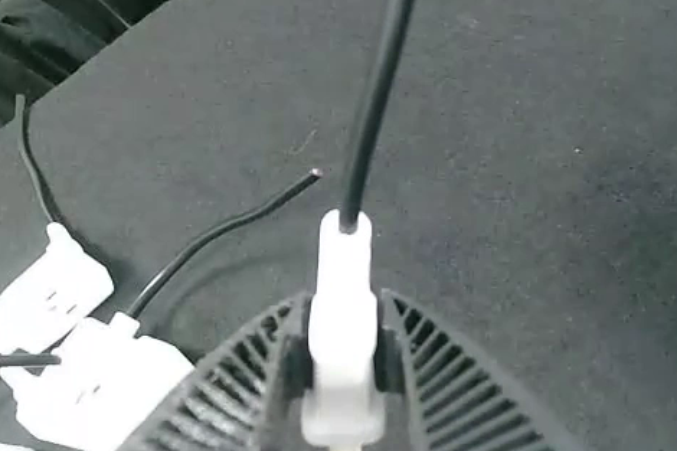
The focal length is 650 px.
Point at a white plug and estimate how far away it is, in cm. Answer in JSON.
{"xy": [343, 412], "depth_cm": 12.6}
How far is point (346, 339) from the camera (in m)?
0.12
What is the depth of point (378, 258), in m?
0.26
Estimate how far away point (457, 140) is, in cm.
26.4
